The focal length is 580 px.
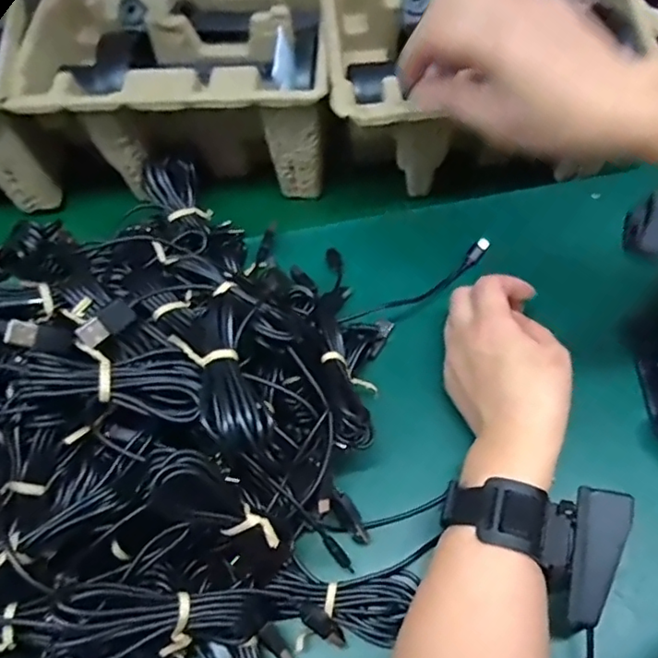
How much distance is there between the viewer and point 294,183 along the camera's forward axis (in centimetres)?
48.2

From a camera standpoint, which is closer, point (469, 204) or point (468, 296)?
point (468, 296)

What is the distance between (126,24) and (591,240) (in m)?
0.39

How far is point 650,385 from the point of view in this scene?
1.224ft

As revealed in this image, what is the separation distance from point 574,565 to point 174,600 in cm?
20.2

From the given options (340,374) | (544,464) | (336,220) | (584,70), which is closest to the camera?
(584,70)

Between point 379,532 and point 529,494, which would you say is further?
point 379,532

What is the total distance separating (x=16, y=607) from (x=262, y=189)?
0.35 meters

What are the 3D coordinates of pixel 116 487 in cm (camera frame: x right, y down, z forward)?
(-10.2, 7.7, 28.1)

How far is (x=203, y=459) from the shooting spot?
0.27 m

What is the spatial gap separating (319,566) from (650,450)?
223mm

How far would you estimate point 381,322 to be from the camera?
411mm

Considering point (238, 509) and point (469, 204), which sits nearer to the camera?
point (238, 509)

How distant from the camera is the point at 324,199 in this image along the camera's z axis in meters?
0.50

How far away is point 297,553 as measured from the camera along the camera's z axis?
0.33 metres

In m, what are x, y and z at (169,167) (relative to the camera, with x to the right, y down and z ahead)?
(-0.126, -0.127, 0.476)

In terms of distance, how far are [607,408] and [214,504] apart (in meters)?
0.27

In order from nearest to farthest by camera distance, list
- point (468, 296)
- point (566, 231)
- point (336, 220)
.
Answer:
1. point (468, 296)
2. point (566, 231)
3. point (336, 220)

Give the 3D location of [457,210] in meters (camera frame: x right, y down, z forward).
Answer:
(0.102, -0.093, 0.460)

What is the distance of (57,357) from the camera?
1.065 ft

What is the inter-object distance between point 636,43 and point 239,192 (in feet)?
1.06

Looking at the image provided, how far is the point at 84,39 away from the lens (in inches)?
19.60

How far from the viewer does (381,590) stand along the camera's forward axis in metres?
0.32
